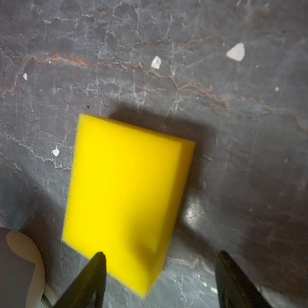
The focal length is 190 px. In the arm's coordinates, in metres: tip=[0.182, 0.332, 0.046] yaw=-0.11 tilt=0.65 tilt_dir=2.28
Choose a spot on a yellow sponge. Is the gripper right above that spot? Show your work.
Yellow sponge: pixel (124, 189)
Spot straight below the gripper: (171, 247)
Error right in the picture ≈ -0.022 m
Error up in the picture ≈ 0.031 m
Picture right, in the arm's axes = (cos(yaw), sin(yaw)) = (cos(-0.11), sin(-0.11)) = (0.994, -0.110)
Picture up, in the arm's axes = (-sin(yaw), cos(yaw)) = (0.110, 0.994)
Move = error right × picture right + error up × picture up = -0.022 × (0.994, -0.110) + 0.031 × (0.110, 0.994) = (-0.018, 0.033) m
Target = tip + move = (0.182, 0.332) + (-0.018, 0.033) = (0.164, 0.365) m
Distance to move = √((-0.018)² + 0.033²) = 0.038 m
Lined up (within 0.02 m)? 0.038 ≥ 0.02, so no
